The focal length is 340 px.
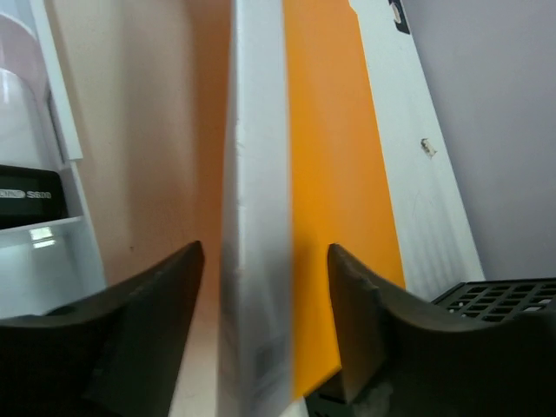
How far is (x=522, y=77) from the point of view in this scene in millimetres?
372

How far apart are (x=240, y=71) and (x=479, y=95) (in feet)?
1.274

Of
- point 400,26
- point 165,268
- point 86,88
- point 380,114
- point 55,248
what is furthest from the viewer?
point 400,26

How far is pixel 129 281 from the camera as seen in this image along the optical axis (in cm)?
9.9

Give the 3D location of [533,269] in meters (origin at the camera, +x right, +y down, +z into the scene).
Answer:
(0.303, 0.067, 0.399)

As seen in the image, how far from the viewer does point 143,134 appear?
0.612 feet

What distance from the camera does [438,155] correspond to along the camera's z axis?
0.414 m

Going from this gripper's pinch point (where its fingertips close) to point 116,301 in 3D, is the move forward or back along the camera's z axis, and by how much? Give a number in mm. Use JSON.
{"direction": "back", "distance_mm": 64}

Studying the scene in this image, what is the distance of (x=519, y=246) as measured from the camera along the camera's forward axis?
405 millimetres

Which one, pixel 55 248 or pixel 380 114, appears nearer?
pixel 55 248

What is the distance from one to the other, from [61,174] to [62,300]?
0.175 feet

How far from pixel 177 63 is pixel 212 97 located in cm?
2.8

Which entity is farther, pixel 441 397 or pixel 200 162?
pixel 200 162

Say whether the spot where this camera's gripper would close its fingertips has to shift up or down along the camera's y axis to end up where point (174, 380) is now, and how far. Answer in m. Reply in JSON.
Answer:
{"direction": "down", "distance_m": 0.049}

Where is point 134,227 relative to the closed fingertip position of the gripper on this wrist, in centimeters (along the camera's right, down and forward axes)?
(-6.7, -1.0, 2.4)

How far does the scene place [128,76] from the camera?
18.8cm

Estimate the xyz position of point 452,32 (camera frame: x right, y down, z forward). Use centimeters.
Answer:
(21.4, -22.3, 41.4)

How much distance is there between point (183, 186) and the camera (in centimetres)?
19.5

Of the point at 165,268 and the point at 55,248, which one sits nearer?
the point at 165,268

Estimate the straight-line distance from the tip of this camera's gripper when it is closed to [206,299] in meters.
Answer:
0.061

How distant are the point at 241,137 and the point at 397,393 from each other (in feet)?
0.307

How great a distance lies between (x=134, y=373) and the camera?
0.303ft

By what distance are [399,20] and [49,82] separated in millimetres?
433

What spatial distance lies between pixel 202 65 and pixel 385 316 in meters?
0.198

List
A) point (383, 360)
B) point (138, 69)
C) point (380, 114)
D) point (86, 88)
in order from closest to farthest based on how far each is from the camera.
1. point (383, 360)
2. point (86, 88)
3. point (138, 69)
4. point (380, 114)

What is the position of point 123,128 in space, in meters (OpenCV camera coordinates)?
(-0.082, -0.046, 0.180)

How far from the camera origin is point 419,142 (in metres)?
0.389
